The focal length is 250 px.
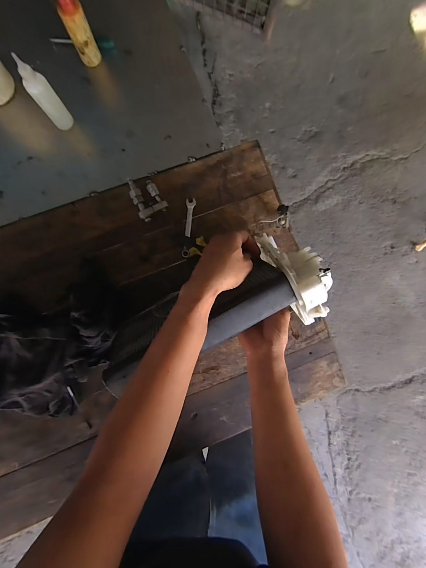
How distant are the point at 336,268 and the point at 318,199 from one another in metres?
0.384

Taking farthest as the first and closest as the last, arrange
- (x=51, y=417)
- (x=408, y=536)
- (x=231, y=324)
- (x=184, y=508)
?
(x=408, y=536) → (x=51, y=417) → (x=184, y=508) → (x=231, y=324)

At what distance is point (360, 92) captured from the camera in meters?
1.381

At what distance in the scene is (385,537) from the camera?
1260mm

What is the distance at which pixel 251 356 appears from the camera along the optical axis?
40.4 cm

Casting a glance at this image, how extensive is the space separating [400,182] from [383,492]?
1.600 meters

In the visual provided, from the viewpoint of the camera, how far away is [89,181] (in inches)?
21.90

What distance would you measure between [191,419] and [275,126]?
1446 mm

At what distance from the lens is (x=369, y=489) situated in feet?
4.148

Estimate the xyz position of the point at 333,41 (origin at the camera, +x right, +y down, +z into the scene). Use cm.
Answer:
(62.8, -126.1, 132.7)

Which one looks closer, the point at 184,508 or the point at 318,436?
the point at 184,508

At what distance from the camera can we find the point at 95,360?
523mm

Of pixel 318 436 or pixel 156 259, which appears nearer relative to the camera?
pixel 156 259

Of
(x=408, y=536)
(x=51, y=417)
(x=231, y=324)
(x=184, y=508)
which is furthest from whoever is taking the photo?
(x=408, y=536)

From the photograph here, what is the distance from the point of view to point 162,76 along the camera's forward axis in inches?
21.90

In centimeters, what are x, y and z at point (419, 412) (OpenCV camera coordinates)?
(105.8, 65.7, 130.3)

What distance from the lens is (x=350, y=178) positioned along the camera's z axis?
1.387m

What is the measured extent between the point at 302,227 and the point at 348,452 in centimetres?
116.8

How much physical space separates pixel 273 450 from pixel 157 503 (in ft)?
0.877

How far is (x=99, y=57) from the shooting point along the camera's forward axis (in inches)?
21.43

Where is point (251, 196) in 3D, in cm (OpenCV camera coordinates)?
(8.9, -19.9, 58.2)

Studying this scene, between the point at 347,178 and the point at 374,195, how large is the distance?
0.579ft

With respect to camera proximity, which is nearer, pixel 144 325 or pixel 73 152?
pixel 144 325
